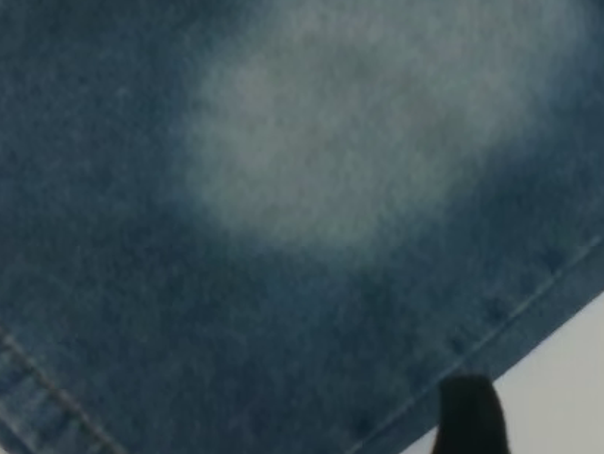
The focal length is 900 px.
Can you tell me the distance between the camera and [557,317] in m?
0.30

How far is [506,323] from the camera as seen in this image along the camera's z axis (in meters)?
0.30

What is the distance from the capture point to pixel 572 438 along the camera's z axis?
30.3cm

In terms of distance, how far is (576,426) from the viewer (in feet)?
1.00

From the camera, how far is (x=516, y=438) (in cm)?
30.0

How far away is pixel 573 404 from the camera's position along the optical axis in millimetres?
304

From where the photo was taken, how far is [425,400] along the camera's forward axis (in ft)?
0.93

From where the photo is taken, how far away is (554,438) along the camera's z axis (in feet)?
0.99
